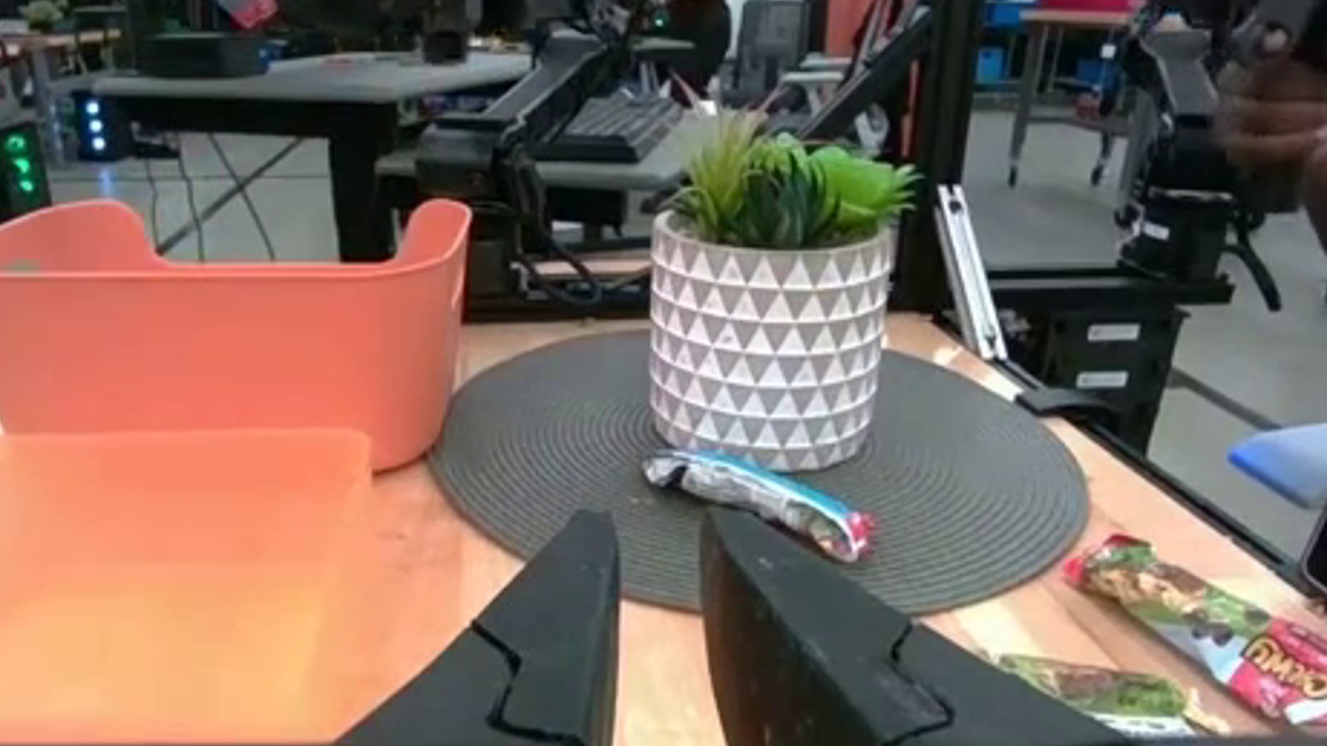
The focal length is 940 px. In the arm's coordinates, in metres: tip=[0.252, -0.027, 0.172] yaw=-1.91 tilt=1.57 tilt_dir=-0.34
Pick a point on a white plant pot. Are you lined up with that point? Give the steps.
White plant pot: pixel (767, 335)
Where the gripper would land if lowered vertically: below the picture
Gap right in the picture ~ 0.093 m
Gap up in the picture ~ 0.372 m
Picture right, in the arm's axes = (cos(yaw), sin(yaw)) = (cos(-1.91), sin(-1.91)) = (-0.333, -0.943)
Picture up, in the arm's axes = (-sin(yaw), cos(yaw)) = (0.943, -0.333)
Move = gap right * picture right + gap up * picture up = 0.093 * (-0.333, -0.943) + 0.372 * (0.943, -0.333) = (0.320, -0.212) m
New position = tip + move = (0.252, -0.027) + (0.320, -0.212) = (0.572, -0.239) m
Length of the move = sqrt(0.320**2 + (-0.212)**2) = 0.384 m
Lined up (within 0.02 m)? 0.384 >= 0.02, so no
